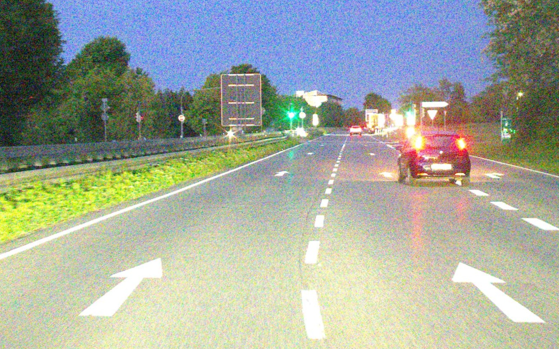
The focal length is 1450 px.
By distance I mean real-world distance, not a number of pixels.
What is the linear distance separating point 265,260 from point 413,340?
6.23 metres

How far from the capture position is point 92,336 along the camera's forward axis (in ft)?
34.4

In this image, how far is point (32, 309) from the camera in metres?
12.0

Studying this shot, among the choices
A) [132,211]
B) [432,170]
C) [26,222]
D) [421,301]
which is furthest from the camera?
[432,170]

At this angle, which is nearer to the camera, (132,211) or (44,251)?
(44,251)

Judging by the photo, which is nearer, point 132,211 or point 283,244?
point 283,244

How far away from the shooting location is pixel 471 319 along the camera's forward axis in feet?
39.0

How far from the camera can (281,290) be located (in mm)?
13646

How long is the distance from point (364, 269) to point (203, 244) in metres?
3.32

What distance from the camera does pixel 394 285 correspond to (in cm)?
1425

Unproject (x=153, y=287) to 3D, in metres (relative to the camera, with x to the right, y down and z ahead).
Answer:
(-1.18, 1.05, 13.61)

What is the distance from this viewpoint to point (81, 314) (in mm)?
11839

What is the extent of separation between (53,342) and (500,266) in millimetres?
7439

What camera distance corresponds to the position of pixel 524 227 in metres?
22.7

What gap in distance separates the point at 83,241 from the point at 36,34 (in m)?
60.0

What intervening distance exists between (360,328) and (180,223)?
37.9ft

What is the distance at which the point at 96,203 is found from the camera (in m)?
25.0

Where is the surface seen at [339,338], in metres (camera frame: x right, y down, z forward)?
(0.44, 1.20, 10.73)

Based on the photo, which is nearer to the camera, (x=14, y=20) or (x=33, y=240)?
(x=33, y=240)

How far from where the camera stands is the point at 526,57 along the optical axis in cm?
7487

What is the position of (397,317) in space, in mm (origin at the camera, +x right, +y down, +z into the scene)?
(958, 1160, 11928)

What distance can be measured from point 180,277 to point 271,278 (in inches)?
36.4

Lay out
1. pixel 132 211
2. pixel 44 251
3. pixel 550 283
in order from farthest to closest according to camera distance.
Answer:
pixel 132 211, pixel 44 251, pixel 550 283
